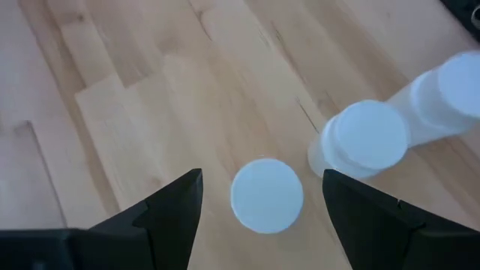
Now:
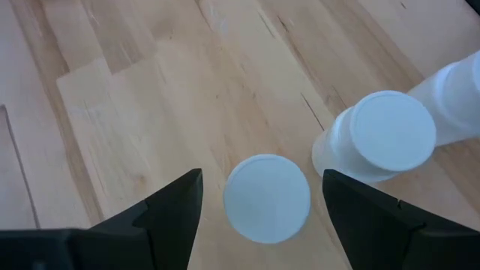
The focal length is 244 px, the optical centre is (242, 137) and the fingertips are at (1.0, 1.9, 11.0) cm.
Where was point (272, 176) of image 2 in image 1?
[270, 177]
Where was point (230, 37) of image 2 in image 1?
[230, 50]
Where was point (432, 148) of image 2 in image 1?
[405, 149]
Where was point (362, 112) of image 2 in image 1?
[345, 121]
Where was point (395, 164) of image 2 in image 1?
[376, 163]
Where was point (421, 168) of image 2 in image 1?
[400, 165]
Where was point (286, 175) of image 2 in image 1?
[283, 178]
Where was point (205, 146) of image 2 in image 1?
[211, 150]
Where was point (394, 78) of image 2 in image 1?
[381, 81]
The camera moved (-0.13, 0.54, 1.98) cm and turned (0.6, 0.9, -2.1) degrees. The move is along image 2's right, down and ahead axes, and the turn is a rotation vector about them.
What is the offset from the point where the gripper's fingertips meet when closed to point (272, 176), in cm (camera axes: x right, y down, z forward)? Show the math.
Same point in image 1: (270, 177)
Lens distortion: small
Corrected for the turn = (270, 177) rotated by (-0.6, -0.9, 2.1) degrees = (265, 180)
Shift in x = 265 - 272 = -7 px, too small to triangulate
Estimated depth: about 10.3 cm
Right of the camera = (x - centre x) * depth / focal length = (272 - 242) * 10.3 / 244 = 1.3 cm
Down from the camera = (y - centre y) * depth / focal length = (176 - 137) * 10.3 / 244 = 1.6 cm
Offset = (right, down, depth) - fingertips = (1.3, 1.6, 10.3) - (1.0, 1.9, 11.0) = (0.3, -0.3, -0.7) cm
Between the fingers? yes
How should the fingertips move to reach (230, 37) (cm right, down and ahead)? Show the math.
Same point in image 1: (230, 50)
Lens distortion: small
Corrected for the turn = (230, 50) rotated by (-0.6, -0.9, 2.1) degrees = (229, 52)
Shift in y = 52 - 37 = 15 px
Pixels from centre = 52 - 137 = -85 px
Depth = (focal length * move down - pixels from centre * move ahead) / shift = (244 * 0.54 - (-85) * 1.98) / 15 = (131.76 - (-168.3)) / 15 = 300.06 / 15 = 20.0 cm
Right of the camera = (x - centre x) * depth / focal length = (230 - 242) * 20.0 / 244 = -1.0 cm
Down from the camera = (y - centre y) * depth / focal length = (37 - 137) * 20.0 / 244 = -8.2 cm
Offset = (right, down, depth) - fingertips = (-1.0, -8.2, 20.0) - (1.0, 1.9, 11.0) = (-2.0, -10.1, 9.0) cm
Between the fingers? no
